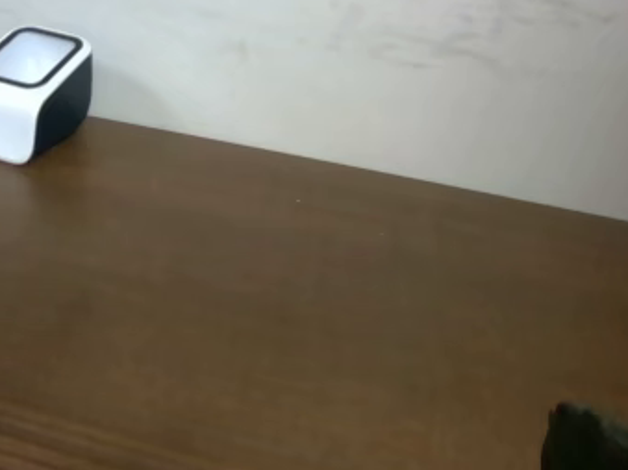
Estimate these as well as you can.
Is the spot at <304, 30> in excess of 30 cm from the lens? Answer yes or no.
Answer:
Yes.
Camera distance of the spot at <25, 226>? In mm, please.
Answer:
421 mm, roughly.
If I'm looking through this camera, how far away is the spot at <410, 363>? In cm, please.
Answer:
About 39.1 cm.
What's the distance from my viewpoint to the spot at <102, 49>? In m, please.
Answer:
Looks like 0.583 m.
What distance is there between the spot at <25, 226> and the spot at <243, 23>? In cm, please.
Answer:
Roughly 28.7 cm.
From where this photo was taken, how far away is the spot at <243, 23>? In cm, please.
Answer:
I'd estimate 56.8 cm.
